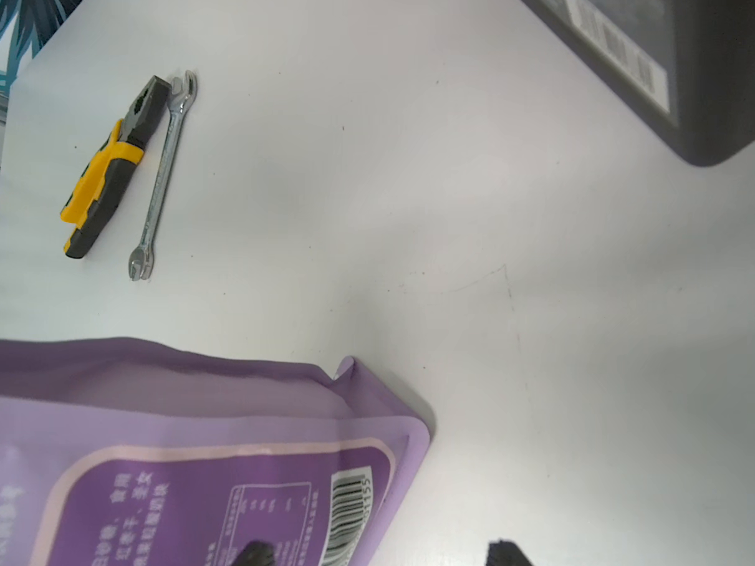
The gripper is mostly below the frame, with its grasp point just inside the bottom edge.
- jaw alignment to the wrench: Left: 164 mm, up: 40 mm
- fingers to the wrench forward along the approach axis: 267 mm
